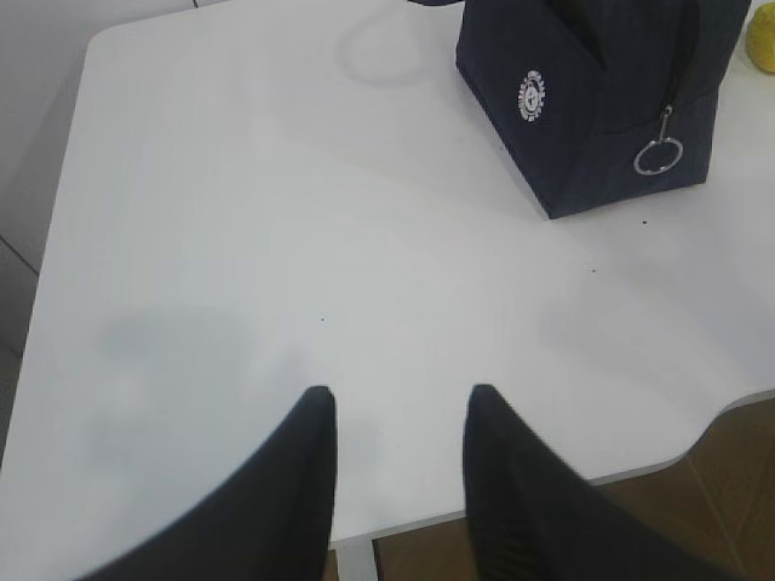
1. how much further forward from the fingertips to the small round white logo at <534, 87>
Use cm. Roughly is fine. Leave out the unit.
35
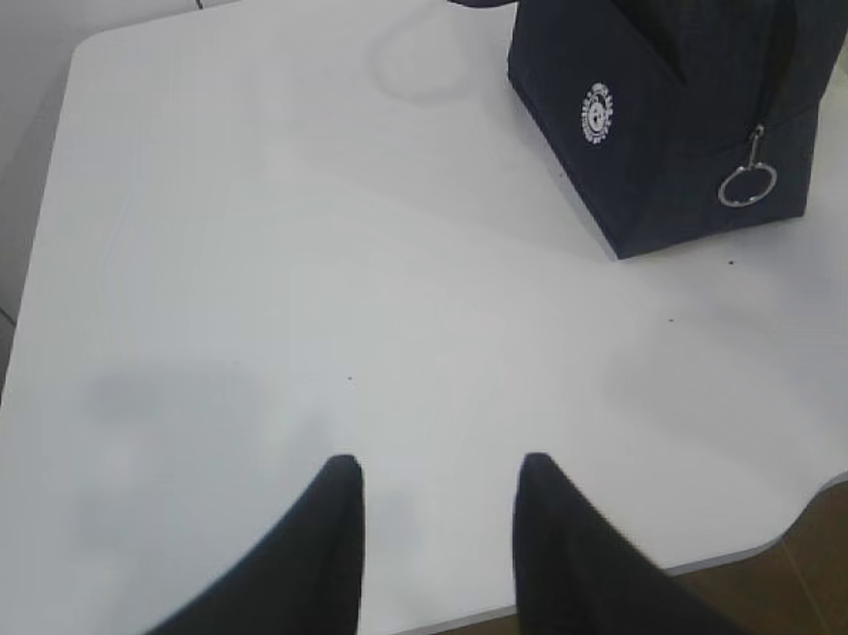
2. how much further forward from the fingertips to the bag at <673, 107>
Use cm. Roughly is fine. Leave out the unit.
28
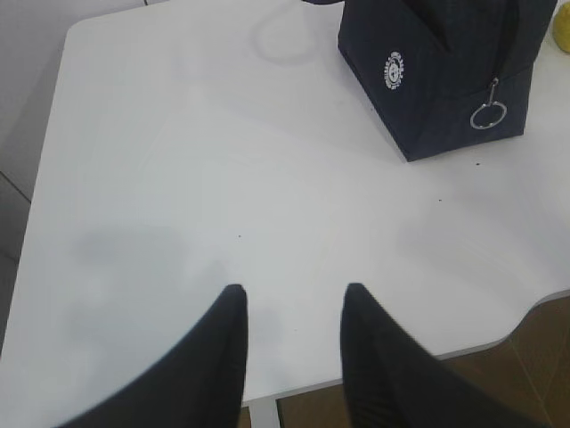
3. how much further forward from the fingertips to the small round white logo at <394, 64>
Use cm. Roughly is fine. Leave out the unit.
34
